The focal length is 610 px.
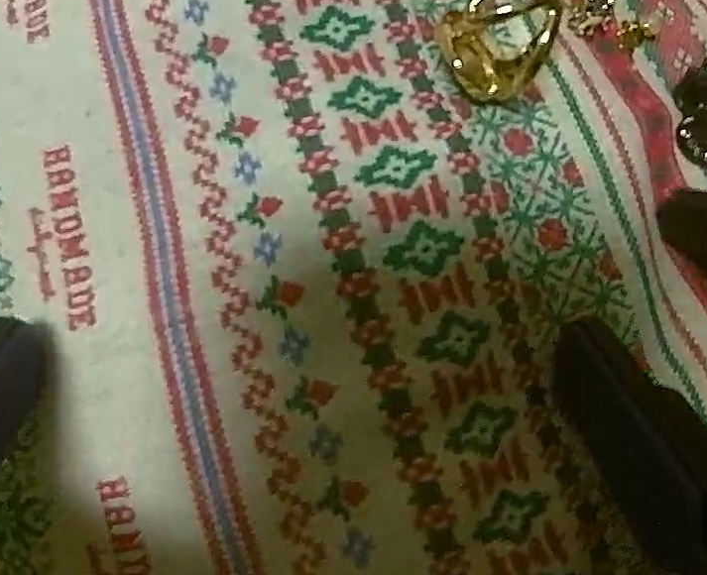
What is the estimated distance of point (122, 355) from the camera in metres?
0.110

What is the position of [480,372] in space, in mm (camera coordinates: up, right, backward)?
(-16, 23, -111)

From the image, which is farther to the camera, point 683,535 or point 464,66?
point 464,66

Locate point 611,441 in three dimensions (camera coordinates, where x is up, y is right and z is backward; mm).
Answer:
(-26, 41, -91)

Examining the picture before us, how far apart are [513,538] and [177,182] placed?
0.095 m

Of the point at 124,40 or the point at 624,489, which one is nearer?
the point at 624,489

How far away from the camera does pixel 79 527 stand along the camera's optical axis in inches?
3.96

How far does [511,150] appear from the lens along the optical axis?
12.4cm

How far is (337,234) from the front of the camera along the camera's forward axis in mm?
117

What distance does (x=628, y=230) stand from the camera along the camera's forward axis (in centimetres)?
12.2

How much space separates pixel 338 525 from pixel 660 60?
131mm

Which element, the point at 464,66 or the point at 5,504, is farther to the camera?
the point at 464,66

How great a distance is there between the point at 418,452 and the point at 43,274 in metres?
0.080

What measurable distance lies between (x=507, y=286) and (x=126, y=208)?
77 millimetres

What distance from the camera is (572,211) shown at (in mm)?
122

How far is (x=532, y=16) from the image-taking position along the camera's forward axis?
0.433 ft

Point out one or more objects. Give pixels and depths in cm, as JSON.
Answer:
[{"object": "patterned cloth", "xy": [142, 124], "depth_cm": 12.1}]

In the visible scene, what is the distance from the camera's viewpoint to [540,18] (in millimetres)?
132
